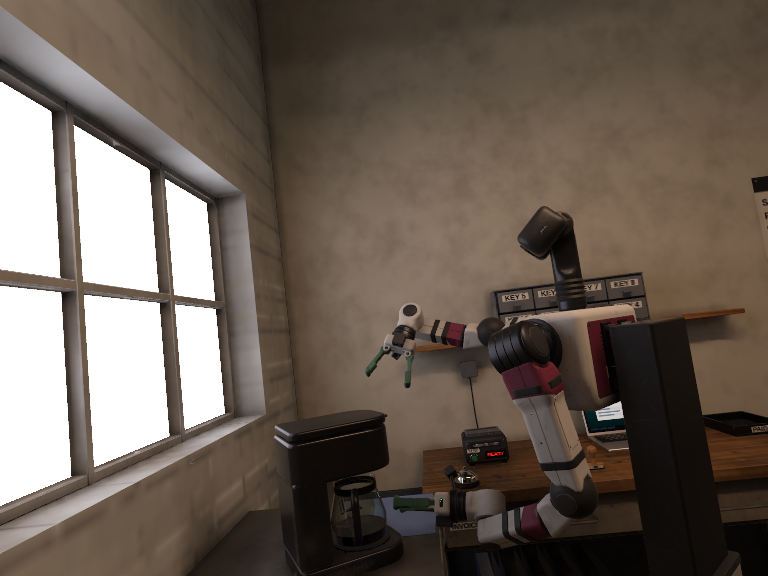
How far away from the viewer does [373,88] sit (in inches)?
91.13

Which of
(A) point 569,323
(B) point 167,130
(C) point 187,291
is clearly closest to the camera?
(A) point 569,323

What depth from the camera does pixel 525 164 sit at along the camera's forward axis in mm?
2221

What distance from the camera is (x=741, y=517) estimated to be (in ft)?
4.837

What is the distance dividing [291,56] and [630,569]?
109.96 inches

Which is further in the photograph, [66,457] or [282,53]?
[282,53]

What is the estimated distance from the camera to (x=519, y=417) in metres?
2.122

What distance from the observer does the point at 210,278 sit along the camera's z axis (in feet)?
5.959

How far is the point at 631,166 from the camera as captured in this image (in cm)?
218.1

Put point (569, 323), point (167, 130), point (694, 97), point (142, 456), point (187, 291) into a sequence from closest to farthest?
point (569, 323) < point (142, 456) < point (167, 130) < point (187, 291) < point (694, 97)

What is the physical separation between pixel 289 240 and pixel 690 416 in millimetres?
1771

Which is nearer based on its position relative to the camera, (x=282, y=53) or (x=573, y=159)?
(x=573, y=159)

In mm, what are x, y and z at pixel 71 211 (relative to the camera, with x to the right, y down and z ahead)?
(-690, -169, 1059)

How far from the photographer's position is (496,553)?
2.079 metres

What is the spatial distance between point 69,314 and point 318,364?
4.177 feet

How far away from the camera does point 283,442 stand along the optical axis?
41.27 inches

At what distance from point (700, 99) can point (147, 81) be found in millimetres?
2281

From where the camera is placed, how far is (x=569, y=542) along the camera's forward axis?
6.754 feet

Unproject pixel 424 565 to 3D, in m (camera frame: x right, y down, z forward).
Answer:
(0.087, 0.593, 1.024)

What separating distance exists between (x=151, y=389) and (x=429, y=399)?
3.954ft

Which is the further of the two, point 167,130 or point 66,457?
point 167,130

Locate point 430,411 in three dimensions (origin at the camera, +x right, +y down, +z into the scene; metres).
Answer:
(0.209, 0.555, 2.156)

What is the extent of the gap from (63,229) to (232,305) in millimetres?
820
